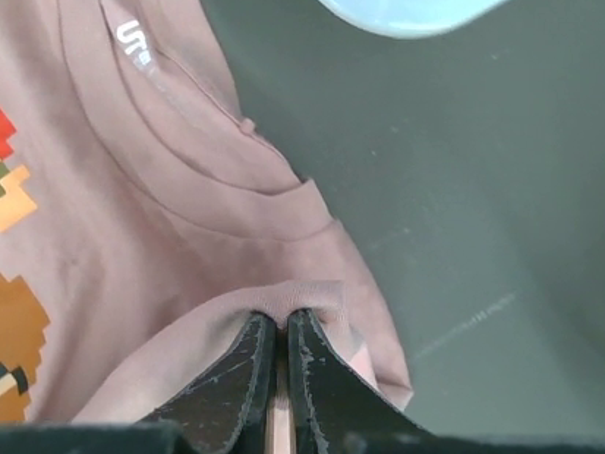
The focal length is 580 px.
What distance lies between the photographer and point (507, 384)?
0.293 m

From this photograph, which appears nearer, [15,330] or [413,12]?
[413,12]

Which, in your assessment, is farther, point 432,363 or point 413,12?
point 432,363

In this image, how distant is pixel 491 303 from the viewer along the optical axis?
0.288 meters

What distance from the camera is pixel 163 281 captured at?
27.6 centimetres

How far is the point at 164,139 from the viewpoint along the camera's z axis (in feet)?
0.876

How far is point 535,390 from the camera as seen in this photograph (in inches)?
11.58

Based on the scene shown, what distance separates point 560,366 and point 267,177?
0.179 metres

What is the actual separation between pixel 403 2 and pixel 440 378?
0.193m

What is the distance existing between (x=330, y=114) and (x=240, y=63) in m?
0.048

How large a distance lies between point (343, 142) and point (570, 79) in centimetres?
11.5

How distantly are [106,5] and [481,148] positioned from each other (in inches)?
7.29

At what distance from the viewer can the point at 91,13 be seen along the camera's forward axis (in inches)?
10.09

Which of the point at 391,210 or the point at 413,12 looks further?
the point at 391,210

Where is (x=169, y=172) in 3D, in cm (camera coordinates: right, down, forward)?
(-6.2, -2.6, 26.9)

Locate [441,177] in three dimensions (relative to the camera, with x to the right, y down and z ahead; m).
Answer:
(0.068, -0.024, 0.279)

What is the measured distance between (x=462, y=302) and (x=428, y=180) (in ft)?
0.208

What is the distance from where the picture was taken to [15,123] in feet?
0.865

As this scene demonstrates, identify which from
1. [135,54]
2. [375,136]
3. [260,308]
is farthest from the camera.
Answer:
[375,136]

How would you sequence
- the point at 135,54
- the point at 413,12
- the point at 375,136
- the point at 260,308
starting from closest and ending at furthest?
the point at 260,308 → the point at 413,12 → the point at 135,54 → the point at 375,136

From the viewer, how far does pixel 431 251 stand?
28.3 centimetres

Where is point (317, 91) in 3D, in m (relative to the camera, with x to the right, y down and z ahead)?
(0.007, -0.064, 0.272)

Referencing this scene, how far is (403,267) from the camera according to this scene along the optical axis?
28.3 centimetres
